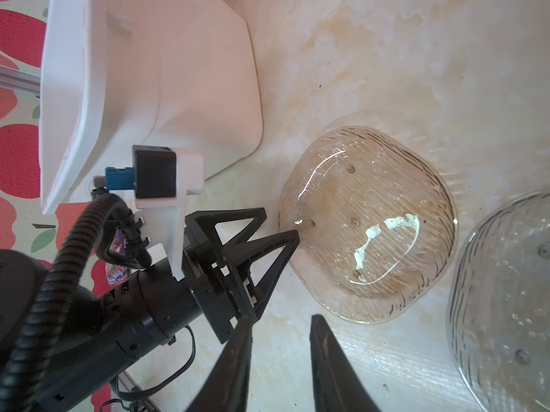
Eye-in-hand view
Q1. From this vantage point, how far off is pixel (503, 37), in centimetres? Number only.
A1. 14.3

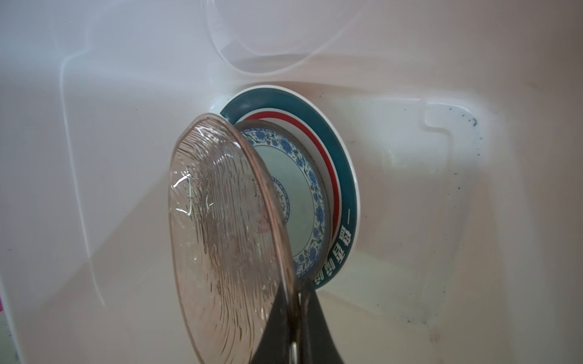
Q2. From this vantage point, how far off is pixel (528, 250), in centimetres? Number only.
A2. 13.8

